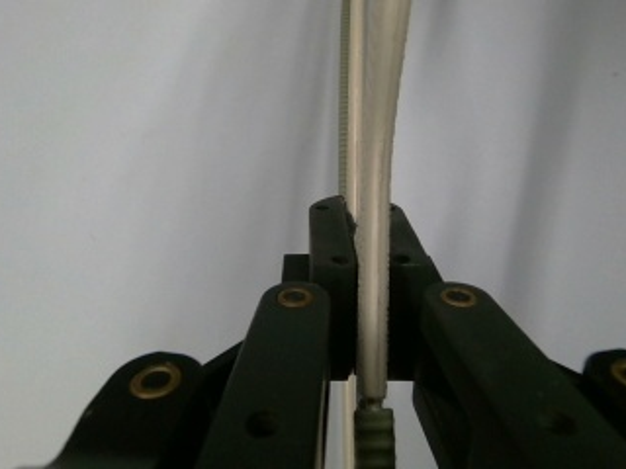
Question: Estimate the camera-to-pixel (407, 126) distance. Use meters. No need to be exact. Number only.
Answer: 0.18

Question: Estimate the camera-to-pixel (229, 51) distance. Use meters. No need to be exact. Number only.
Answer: 0.20

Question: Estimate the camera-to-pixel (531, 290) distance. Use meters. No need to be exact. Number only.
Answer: 0.15

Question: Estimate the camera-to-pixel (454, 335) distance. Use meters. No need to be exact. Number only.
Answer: 0.07

